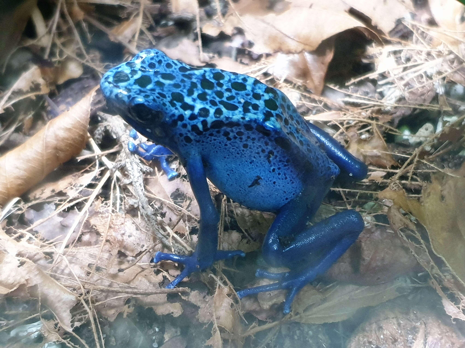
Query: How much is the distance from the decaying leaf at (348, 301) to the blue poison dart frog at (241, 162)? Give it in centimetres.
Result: It comes to 2.9 cm.
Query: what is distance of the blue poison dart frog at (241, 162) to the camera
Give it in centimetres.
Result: About 6.2 cm from the camera.
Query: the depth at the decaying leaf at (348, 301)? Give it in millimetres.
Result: It's about 65 mm away.
